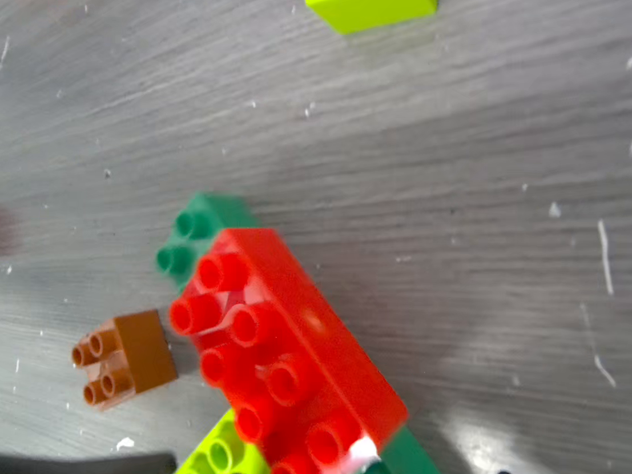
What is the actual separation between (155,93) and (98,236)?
0.252ft

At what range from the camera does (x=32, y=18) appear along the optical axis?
237mm

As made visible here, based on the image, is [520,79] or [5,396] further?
[5,396]

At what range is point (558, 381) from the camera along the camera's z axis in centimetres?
8.9

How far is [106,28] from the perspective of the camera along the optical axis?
0.199 metres

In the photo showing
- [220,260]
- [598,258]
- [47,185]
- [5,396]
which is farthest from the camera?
[5,396]

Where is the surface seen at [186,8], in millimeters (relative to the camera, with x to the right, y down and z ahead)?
(-48, -82, 167)

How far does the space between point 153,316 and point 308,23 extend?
0.134 m

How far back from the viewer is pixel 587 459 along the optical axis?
85 millimetres

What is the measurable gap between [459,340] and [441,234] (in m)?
0.029

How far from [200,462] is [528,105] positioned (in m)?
0.133

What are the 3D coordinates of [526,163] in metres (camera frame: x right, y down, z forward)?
(0.055, -0.018, 0.094)

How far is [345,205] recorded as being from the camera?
0.416 ft

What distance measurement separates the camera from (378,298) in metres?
0.120

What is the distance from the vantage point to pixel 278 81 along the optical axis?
141 mm

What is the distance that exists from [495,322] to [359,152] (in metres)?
0.063

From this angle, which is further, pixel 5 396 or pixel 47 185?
pixel 5 396

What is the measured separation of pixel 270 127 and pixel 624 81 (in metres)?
0.106

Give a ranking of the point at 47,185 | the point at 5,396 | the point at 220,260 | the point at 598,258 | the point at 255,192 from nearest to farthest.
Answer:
the point at 598,258 → the point at 220,260 → the point at 255,192 → the point at 47,185 → the point at 5,396

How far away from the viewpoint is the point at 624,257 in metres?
0.081

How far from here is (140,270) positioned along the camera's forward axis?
0.637ft

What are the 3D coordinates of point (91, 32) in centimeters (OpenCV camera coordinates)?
(-10.1, -8.7, 20.6)

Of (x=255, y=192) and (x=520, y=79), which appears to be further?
(x=255, y=192)
